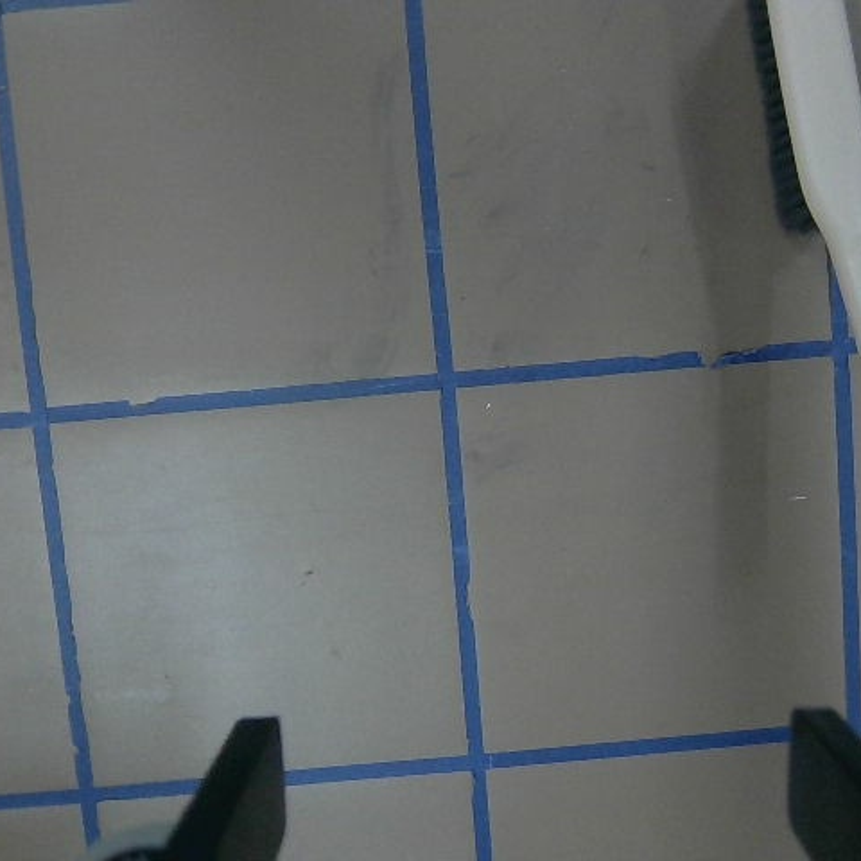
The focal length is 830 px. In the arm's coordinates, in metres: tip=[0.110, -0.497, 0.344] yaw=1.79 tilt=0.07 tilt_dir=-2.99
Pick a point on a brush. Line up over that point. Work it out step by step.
Brush: at (802, 49)
Going straight down, the gripper lands at: (490, 509)
Error right in the image ~ 0.171 m
Error up in the image ~ 0.252 m
Image right, in the arm's axes = (cos(yaw), sin(yaw)) = (cos(1.79), sin(1.79)) = (-0.217, 0.976)
Image up, in the arm's axes = (-sin(yaw), cos(yaw)) = (-0.976, -0.217)
Move = error right * image right + error up * image up = 0.171 * (-0.217, 0.976) + 0.252 * (-0.976, -0.217) = (-0.283, 0.112) m
Goal = tip + move = (0.110, -0.497) + (-0.283, 0.112) = (-0.173, -0.385) m
Length of the move = sqrt((-0.283)**2 + 0.112**2) = 0.304 m
Lined up before moving (within 0.02 m)? 0.304 >= 0.02, so no
